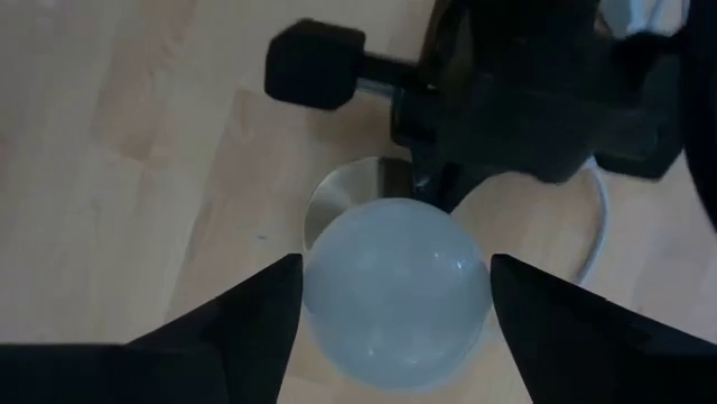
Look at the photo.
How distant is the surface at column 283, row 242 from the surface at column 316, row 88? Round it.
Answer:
Looks like 12 centimeters.
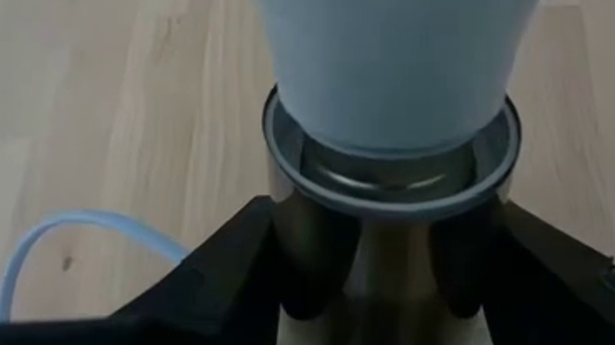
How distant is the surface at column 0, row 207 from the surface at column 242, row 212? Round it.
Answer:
Looks like 21 centimeters.
